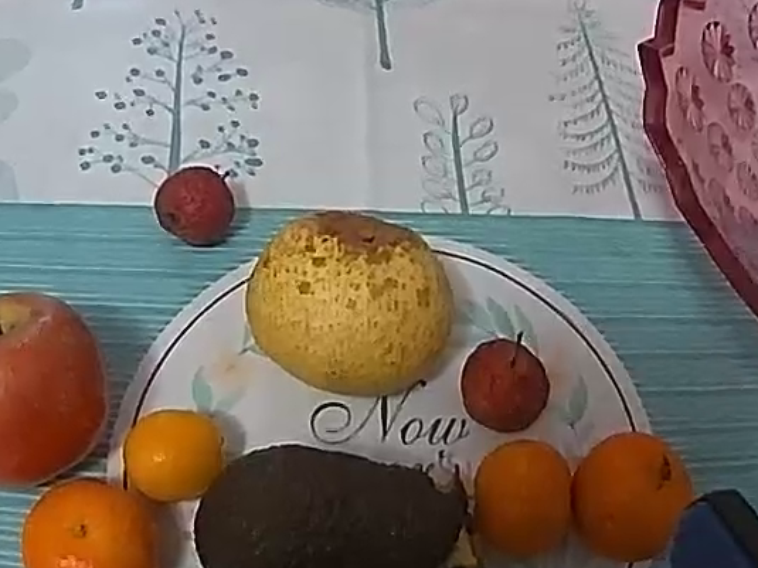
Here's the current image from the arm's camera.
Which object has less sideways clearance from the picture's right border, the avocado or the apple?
the avocado
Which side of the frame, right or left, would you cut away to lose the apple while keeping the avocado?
left
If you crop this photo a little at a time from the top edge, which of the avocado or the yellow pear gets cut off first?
the yellow pear
